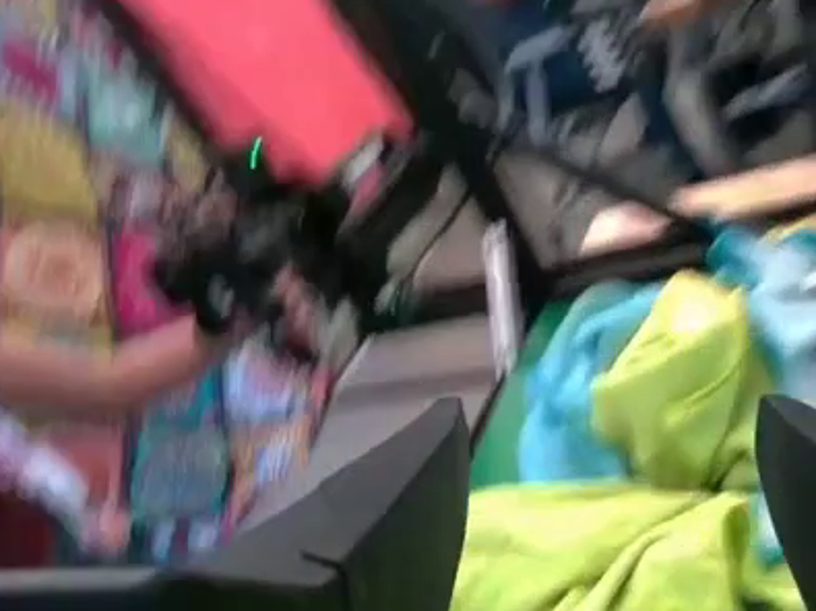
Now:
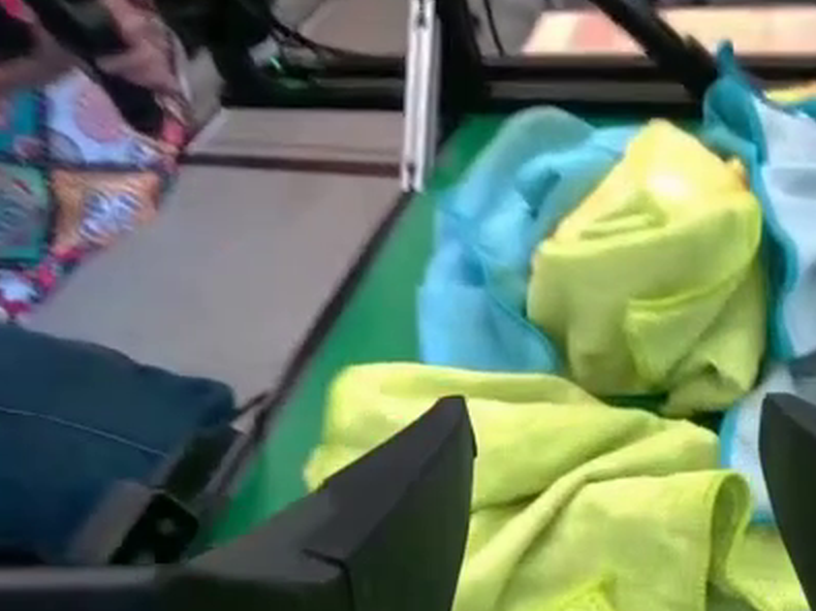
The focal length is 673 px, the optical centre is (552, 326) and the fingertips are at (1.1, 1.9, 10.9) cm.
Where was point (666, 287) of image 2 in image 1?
[686, 390]
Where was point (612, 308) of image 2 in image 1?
[653, 415]
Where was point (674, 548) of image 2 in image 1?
[714, 573]
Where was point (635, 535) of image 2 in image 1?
[688, 573]
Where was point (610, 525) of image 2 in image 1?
[670, 570]
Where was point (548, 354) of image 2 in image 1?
[619, 467]
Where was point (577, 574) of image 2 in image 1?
out of view
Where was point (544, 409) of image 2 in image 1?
[615, 501]
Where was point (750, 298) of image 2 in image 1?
[760, 388]
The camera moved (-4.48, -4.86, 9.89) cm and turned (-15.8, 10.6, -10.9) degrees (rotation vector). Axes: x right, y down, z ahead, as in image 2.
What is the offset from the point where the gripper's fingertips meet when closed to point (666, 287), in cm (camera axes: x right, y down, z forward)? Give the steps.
Match in image 1: (686, 390)
Lens distortion: small
Corrected for the turn = (686, 390) rotated by (15.8, -10.6, 10.9) degrees = (564, 216)
Parallax in x = 564 - 666 = -102 px
Pixels from centre = 564 - 552 = 12 px
Depth = (focal length · move right - pixels from centre · move ahead) / parallax = (673 · (-4.48) - 12 · 9.89) / (-102) = (-3015.04 - 118.68) / (-102) = -3133.72 / (-102) = 30.7 cm
Right of the camera = (x - centre x) · depth / focal length = (666 - 552) · 30.7 / 673 = 5.2 cm
Down from the camera = (y - centre y) · depth / focal length = (287 - 326) · 30.7 / 673 = -1.8 cm
From the fingertips = (right, down, depth) - fingertips = (5.2, -1.8, 30.7) - (1.1, 1.9, 10.9) = (4.1, -3.7, 19.8) cm
Would the fingertips close on that exact spot? no
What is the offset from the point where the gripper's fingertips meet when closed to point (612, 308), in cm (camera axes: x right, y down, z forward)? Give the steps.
Match in image 1: (653, 415)
Lens distortion: small
Corrected for the turn = (653, 415) rotated by (15.8, -10.6, 10.9) degrees = (527, 234)
Parallax in x = 527 - 612 = -85 px
Pixels from centre = 527 - 552 = -25 px
Depth = (focal length · move right - pixels from centre · move ahead) / parallax = (673 · (-4.48) - (-25) · 9.89) / (-85) = (-3015.04 - (-247.25)) / (-85) = -2767.79 / (-85) = 32.6 cm
Right of the camera = (x - centre x) · depth / focal length = (612 - 552) · 32.6 / 673 = 2.9 cm
Down from the camera = (y - centre y) · depth / focal length = (308 - 326) · 32.6 / 673 = -0.9 cm
From the fingertips = (right, down, depth) - fingertips = (2.9, -0.9, 32.6) - (1.1, 1.9, 10.9) = (1.8, -2.8, 21.7) cm
Would the fingertips close on that exact spot? no
